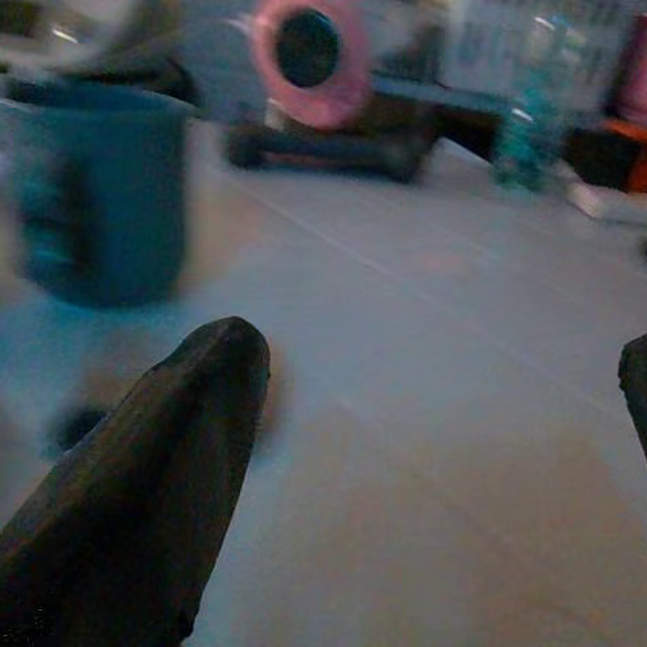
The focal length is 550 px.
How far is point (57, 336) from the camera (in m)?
0.227
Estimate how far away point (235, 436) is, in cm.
8.4
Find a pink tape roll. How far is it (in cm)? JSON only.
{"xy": [325, 107], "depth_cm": 62.0}
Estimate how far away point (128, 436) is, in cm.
6.5
